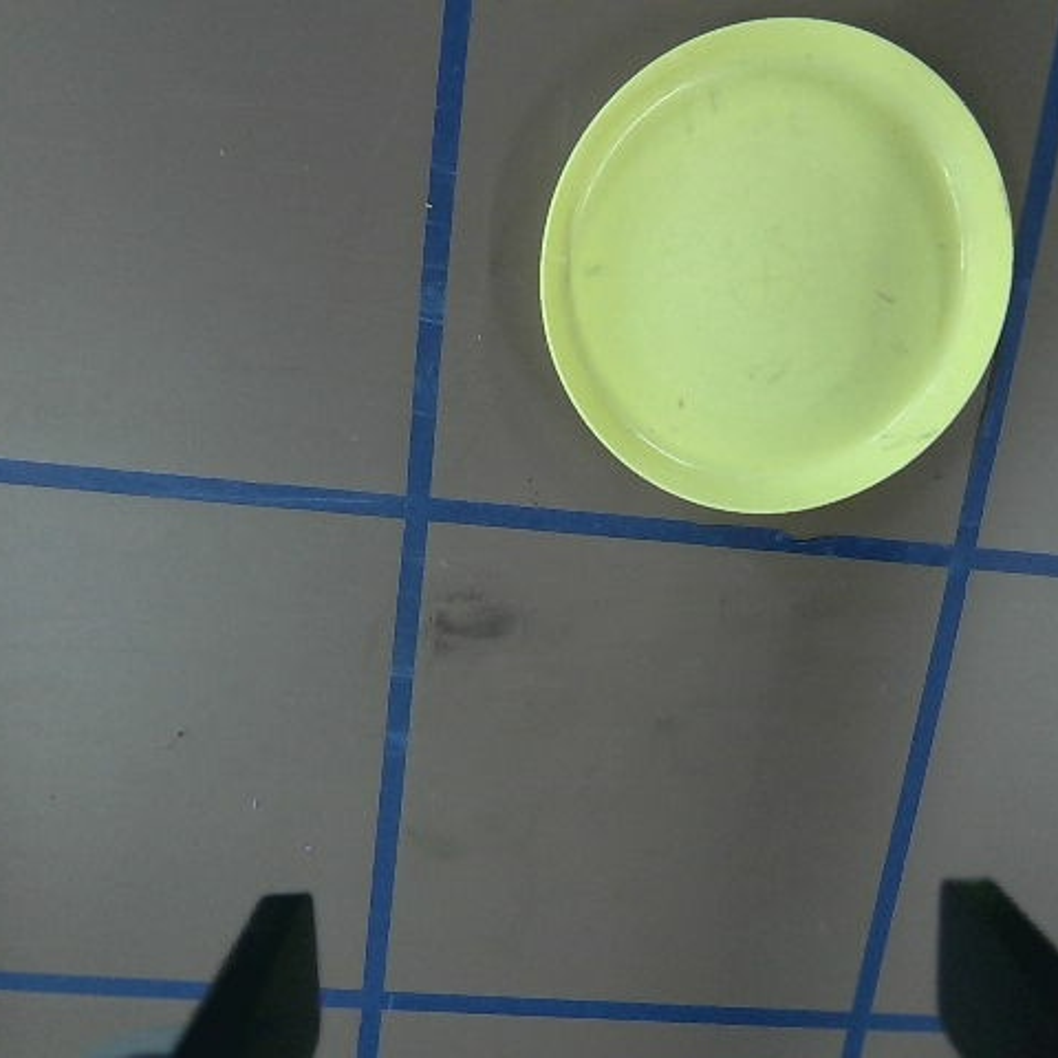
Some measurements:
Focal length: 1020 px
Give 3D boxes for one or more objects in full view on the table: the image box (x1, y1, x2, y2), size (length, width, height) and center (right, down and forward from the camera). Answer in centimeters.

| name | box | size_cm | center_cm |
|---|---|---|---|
| yellow-green plate | [540, 18, 1012, 514] | [18.1, 17.9, 1.5] | [9.7, -9.9, 40.1] |

